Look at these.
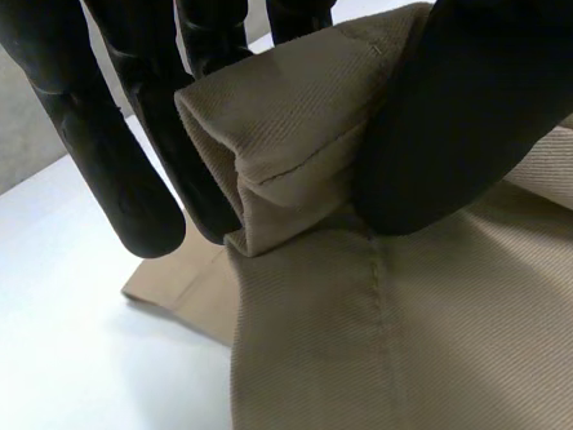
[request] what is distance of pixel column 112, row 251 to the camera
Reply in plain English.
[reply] It's roughly 38.8cm from the lens.
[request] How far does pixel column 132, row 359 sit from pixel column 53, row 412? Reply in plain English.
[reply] Straight line: 4.9cm.
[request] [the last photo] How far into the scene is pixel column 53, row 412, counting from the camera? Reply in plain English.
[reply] Somewhere near 26.6cm.
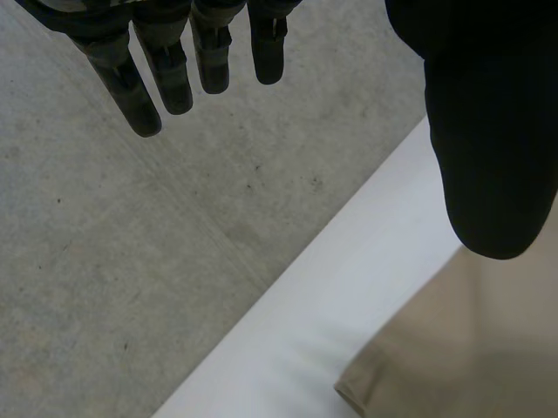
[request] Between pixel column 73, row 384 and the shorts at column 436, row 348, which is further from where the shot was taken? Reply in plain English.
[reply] That's pixel column 73, row 384.
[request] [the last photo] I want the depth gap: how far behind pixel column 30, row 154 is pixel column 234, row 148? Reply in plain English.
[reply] I'd say 12.6cm.
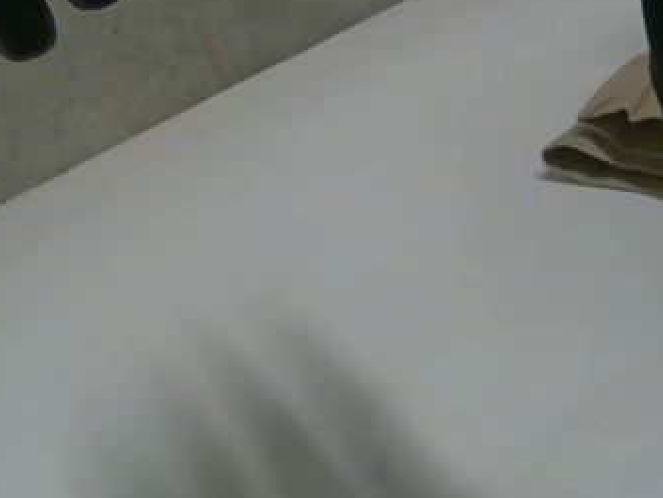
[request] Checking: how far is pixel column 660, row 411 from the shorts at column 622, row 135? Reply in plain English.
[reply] The distance is about 13.7cm.
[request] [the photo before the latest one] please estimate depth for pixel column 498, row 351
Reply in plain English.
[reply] Around 20.4cm.
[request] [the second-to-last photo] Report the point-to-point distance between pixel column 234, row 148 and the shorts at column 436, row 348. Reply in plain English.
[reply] Best guess: 46.6cm.
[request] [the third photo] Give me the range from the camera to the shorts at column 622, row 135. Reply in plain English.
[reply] 31.0cm.
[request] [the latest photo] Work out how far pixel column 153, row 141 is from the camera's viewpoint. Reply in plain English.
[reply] Looks like 64.1cm.
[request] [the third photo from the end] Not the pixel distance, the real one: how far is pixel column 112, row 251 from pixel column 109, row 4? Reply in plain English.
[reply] About 29.5cm apart.
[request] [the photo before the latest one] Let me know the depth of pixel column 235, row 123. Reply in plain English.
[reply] The camera is 61.5cm from pixel column 235, row 123.
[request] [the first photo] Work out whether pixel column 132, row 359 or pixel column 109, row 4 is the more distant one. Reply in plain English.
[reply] Pixel column 132, row 359.
